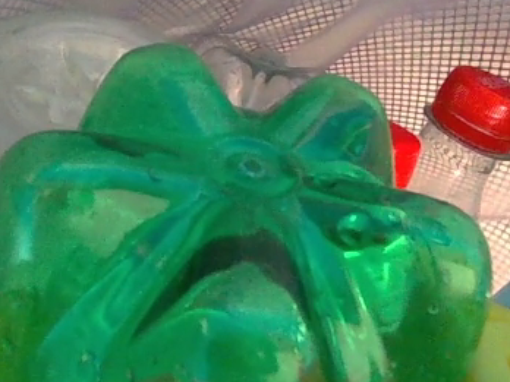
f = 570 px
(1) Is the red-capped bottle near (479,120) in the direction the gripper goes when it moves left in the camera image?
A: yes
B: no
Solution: B
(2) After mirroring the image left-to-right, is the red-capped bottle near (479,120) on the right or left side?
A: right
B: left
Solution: B
